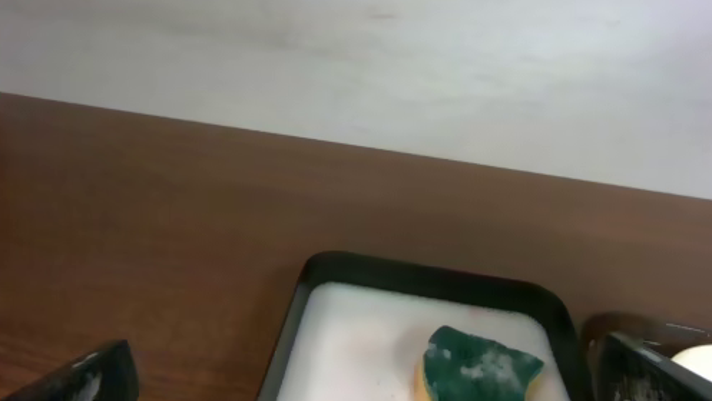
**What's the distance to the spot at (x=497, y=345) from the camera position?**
11 inches

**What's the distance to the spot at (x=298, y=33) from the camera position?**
22 inches

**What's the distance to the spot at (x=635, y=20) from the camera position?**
19 inches

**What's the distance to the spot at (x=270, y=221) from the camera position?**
17 inches

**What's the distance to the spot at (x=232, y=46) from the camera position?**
22 inches

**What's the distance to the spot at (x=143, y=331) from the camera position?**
12 inches

